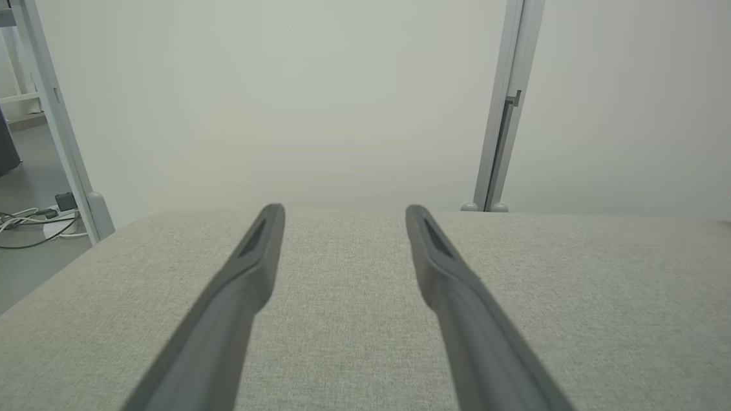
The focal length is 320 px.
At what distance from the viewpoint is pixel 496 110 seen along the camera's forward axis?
683 millimetres

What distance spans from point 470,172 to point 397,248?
17.67 inches

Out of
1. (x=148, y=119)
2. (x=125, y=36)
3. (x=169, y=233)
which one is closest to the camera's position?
(x=169, y=233)

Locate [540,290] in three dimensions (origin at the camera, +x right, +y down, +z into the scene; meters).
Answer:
(0.166, 0.080, 0.305)

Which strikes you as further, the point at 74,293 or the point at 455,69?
the point at 455,69

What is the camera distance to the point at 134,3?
0.606 m

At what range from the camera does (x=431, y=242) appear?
90mm

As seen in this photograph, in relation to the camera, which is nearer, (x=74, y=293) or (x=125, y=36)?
(x=74, y=293)

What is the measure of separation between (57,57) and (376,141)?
2.515ft

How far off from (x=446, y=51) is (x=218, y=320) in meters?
0.690

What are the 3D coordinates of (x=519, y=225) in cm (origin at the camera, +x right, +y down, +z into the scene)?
(20.6, 2.7, 42.9)

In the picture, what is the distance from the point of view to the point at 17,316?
28.1cm

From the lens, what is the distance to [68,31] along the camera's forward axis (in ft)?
2.078

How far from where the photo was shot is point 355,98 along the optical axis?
68.2cm

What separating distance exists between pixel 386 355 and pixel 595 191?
0.756m

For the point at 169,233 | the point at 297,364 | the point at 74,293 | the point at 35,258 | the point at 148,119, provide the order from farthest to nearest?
the point at 35,258 → the point at 148,119 → the point at 169,233 → the point at 74,293 → the point at 297,364

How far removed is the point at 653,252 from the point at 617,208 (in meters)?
0.493

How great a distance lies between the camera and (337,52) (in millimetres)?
641

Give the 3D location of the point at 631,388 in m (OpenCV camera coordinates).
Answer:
(0.185, 0.127, 0.221)

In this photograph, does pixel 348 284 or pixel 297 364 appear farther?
pixel 348 284

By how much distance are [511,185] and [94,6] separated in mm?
1013

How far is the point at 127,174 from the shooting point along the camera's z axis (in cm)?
79.6

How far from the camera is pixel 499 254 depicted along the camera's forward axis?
1.180 ft
